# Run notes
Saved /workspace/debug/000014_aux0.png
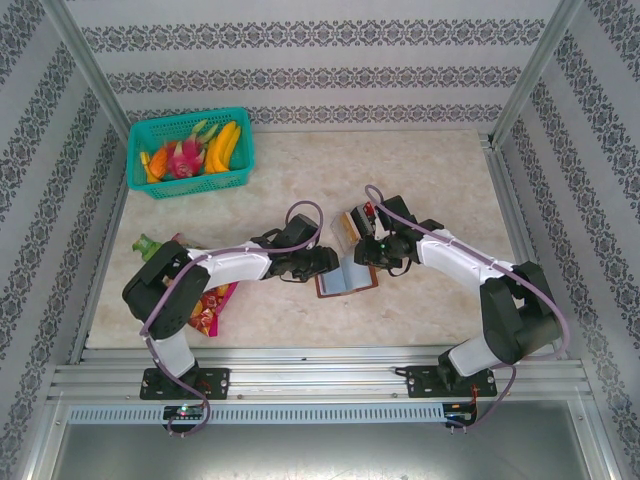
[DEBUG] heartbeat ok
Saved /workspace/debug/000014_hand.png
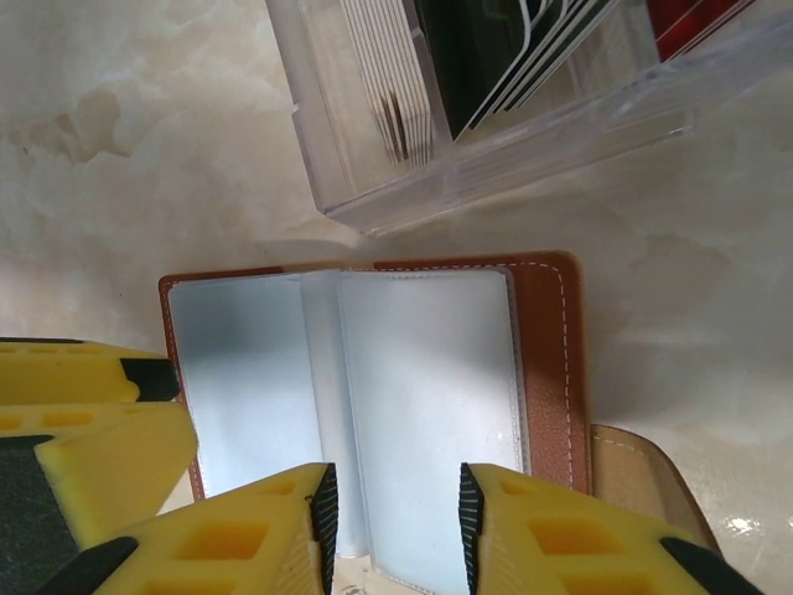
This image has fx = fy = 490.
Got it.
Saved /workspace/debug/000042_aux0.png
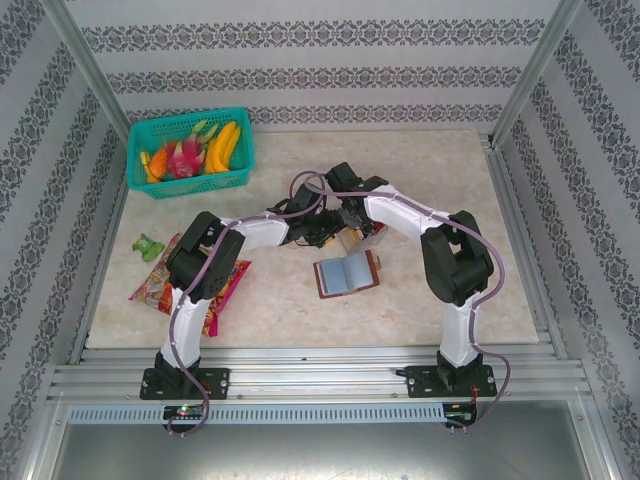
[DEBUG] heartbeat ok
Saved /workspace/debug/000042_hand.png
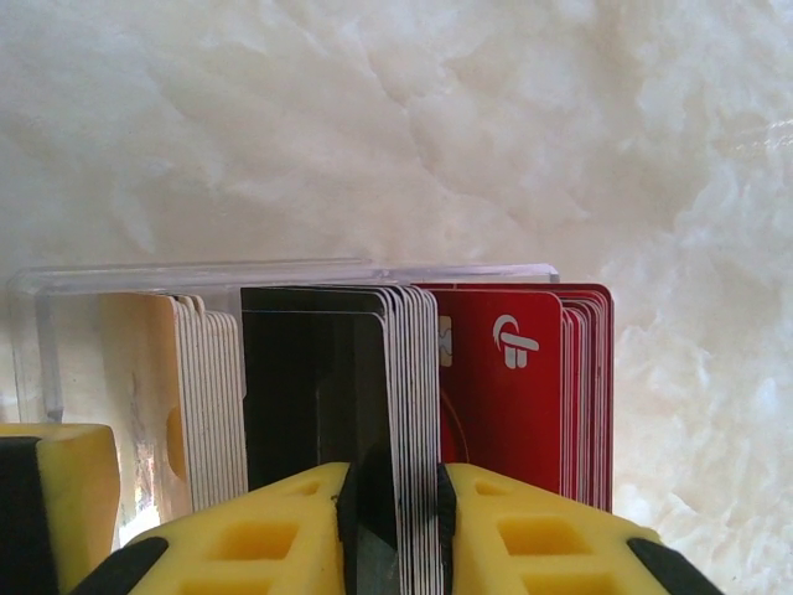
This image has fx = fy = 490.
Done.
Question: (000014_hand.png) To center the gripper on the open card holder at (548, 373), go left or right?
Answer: Right.

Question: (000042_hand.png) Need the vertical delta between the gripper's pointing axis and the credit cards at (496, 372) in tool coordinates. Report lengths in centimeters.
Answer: 1.9 centimeters up.

